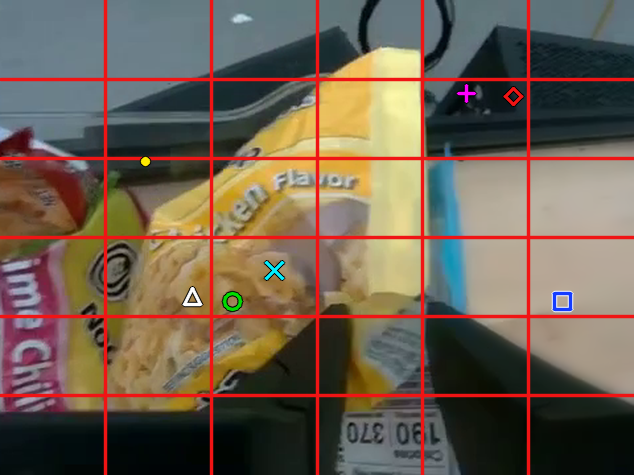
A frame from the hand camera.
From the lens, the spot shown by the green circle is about 0.115 meters away.
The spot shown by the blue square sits 0.260 meters from the camera.
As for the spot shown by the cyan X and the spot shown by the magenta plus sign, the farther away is the spot shown by the magenta plus sign.
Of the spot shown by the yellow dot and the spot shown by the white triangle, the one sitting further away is the spot shown by the yellow dot.
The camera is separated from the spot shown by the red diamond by 0.666 meters.
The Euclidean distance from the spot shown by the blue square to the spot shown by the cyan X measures 0.224 meters.
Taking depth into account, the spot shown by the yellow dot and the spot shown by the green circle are 0.144 meters apart.
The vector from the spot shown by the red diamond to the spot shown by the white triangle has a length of 0.691 meters.
